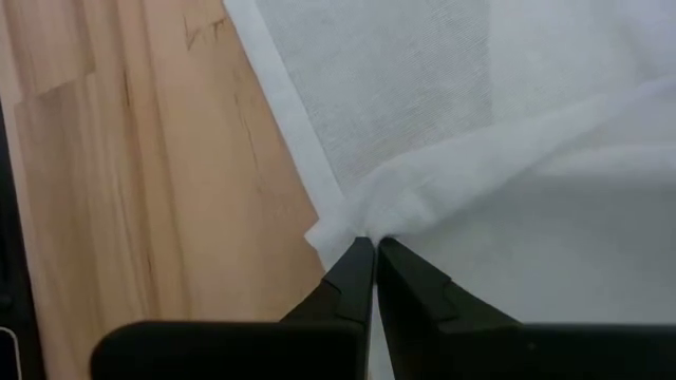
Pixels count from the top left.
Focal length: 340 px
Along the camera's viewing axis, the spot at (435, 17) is 12.1 centimeters out.
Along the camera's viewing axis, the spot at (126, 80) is 14.6 centimeters out.
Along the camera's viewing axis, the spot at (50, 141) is 15.1 centimeters out.
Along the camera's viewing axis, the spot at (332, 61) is 12.7 centimeters out.
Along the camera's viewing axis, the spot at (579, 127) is 10.7 centimeters out.
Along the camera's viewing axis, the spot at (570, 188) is 10.6 centimeters out.
